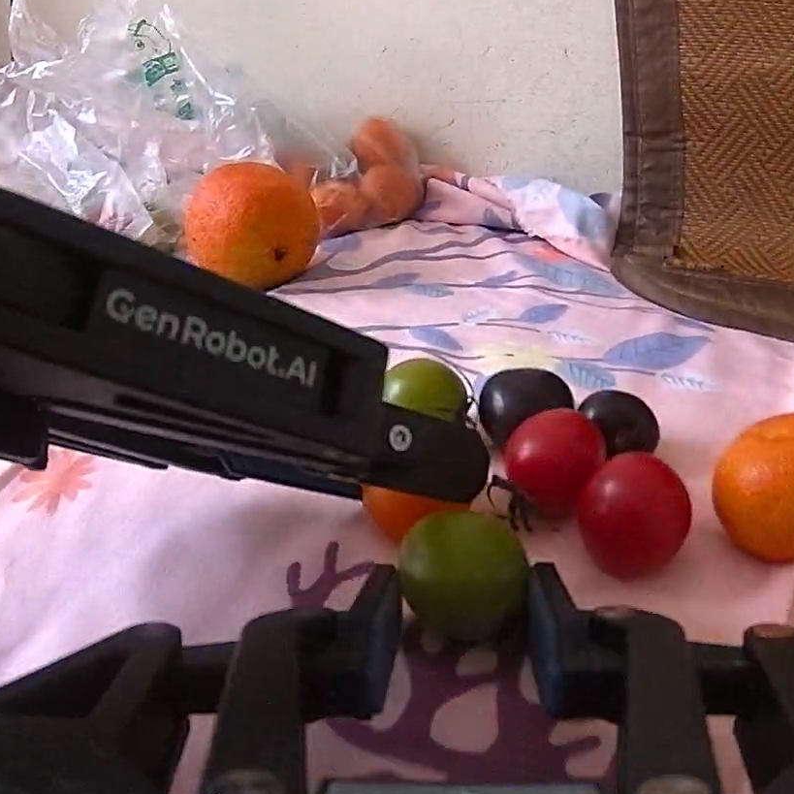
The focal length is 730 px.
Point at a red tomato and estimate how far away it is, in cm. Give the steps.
Location: (634, 508)
Opposite edges: (591, 558), (676, 473)
Span in pixels = sqrt((676 - 591)^2 + (558 - 473)^2) = 120 px
Actual span: about 2.9 cm
Depth = focal length * actual span / span in pixels = 730 * 2.9 / 120 = 17.6 cm
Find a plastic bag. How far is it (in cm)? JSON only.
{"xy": [107, 127], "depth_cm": 40.4}
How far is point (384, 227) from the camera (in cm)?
43.8
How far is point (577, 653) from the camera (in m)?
0.098
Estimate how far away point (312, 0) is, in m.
0.440
